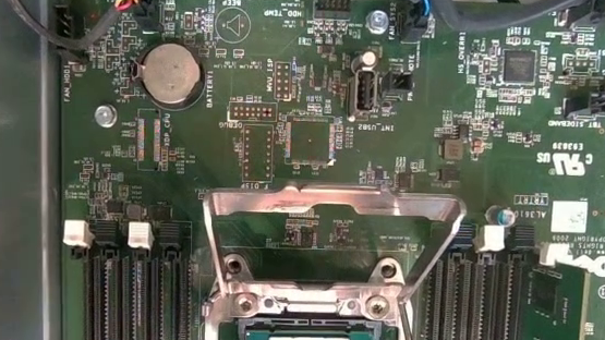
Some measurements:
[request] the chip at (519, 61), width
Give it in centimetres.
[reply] About 1.1 centimetres.
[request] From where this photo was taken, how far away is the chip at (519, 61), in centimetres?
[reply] About 15.5 centimetres.
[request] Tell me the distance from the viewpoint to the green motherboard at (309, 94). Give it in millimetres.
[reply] About 155 millimetres.
